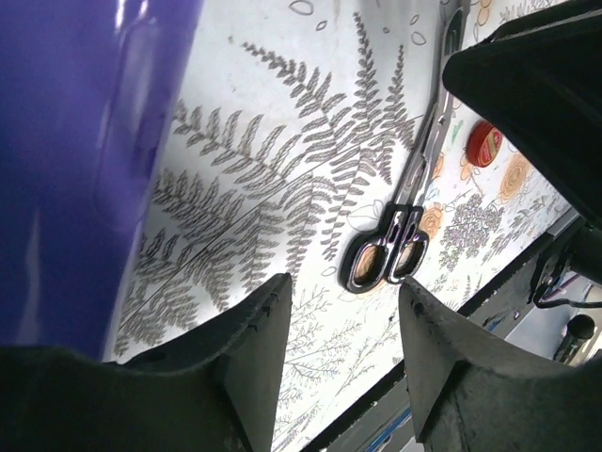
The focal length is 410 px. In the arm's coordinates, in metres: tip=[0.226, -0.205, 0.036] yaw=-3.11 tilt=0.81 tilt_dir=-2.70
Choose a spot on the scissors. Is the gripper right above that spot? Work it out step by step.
Scissors: at (394, 245)
Going straight down, the gripper lands at: (296, 249)
Offset right in the picture ≈ 0.060 m
Offset up in the picture ≈ -0.026 m
Picture right, in the arm's axes = (cos(yaw), sin(yaw)) = (cos(-3.11), sin(-3.11)) = (-1.000, -0.032)
Picture up, in the arm's axes = (-sin(yaw), cos(yaw)) = (0.032, -1.000)
Move = offset right * picture right + offset up * picture up = 0.060 * (-1.000, -0.032) + (-0.026) * (0.032, -1.000) = (-0.061, 0.024) m
Goal = tip + move = (0.226, -0.205) + (-0.061, 0.024) = (0.165, -0.181) m
Distance to move = sqrt((-0.061)^2 + 0.024^2) = 0.066 m
Lined up (within 0.02 m)? 0.066 >= 0.02, so no
